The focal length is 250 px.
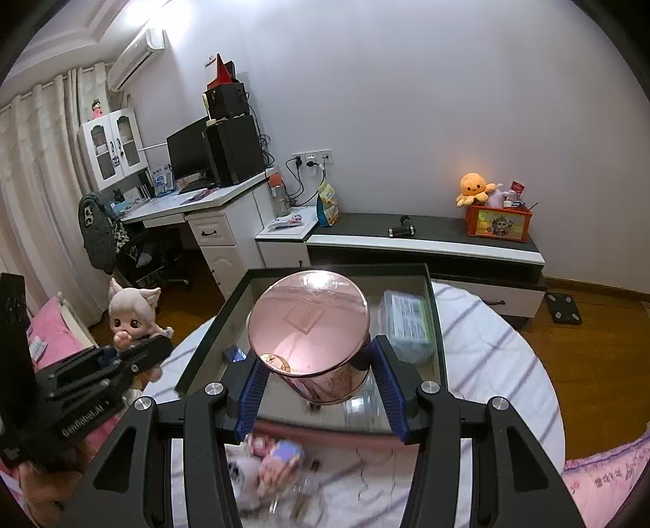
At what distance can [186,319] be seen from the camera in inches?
60.64

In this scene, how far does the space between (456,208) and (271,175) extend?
3.502ft

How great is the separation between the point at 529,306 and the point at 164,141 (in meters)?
2.780

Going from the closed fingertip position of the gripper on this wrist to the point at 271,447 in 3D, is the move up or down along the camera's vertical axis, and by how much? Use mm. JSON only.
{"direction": "down", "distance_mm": 117}

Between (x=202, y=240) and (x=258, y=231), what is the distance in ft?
1.061

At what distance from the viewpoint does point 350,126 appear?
1.137m

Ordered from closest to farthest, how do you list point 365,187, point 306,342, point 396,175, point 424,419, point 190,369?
point 424,419 < point 306,342 < point 190,369 < point 396,175 < point 365,187

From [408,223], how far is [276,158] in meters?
0.880

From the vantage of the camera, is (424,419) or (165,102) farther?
(165,102)

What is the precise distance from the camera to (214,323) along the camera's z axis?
12.17 inches

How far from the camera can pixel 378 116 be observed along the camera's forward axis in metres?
1.050

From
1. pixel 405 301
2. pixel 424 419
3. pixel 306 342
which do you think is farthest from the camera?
pixel 405 301

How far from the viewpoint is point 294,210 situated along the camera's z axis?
149.4cm

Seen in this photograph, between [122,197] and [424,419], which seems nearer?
[424,419]

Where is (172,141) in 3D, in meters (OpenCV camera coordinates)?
(-1.065, -0.990, 1.377)

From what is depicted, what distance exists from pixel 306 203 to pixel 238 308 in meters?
1.249

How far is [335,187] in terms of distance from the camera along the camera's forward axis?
4.554 ft

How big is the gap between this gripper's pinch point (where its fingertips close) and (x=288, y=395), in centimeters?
17.1

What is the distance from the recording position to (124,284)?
192.5 centimetres

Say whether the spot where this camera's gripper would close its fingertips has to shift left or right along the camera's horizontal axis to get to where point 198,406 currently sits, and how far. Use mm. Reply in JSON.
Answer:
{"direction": "left", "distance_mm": 40}

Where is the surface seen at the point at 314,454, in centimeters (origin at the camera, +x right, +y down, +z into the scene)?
(-0.6, 17.5, 20.6)

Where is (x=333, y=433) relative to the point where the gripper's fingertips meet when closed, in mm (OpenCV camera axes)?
(10, 91, 50)

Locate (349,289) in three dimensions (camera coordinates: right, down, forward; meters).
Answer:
(0.012, 0.004, 0.102)

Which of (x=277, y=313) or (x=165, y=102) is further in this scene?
(x=165, y=102)

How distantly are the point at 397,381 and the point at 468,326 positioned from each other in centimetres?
27.4

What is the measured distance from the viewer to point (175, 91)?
126.7 cm

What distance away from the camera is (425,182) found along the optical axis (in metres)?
1.170
